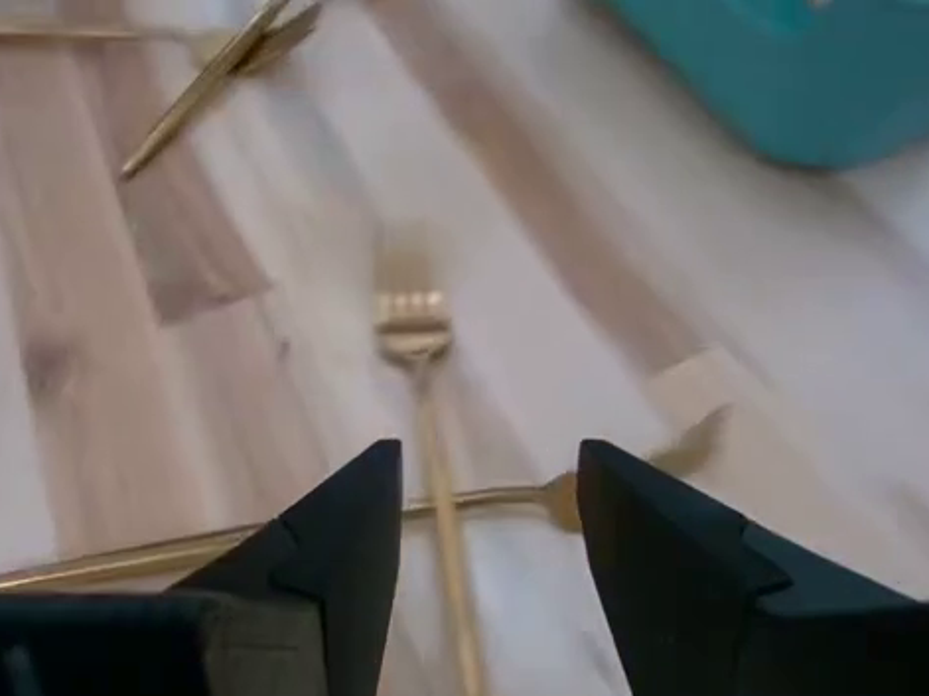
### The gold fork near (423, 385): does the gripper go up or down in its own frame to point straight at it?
Move the gripper down.

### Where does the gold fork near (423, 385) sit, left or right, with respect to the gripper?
Left for the gold fork near (423, 385).

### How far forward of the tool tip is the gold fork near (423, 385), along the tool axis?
Still 9.1 cm.

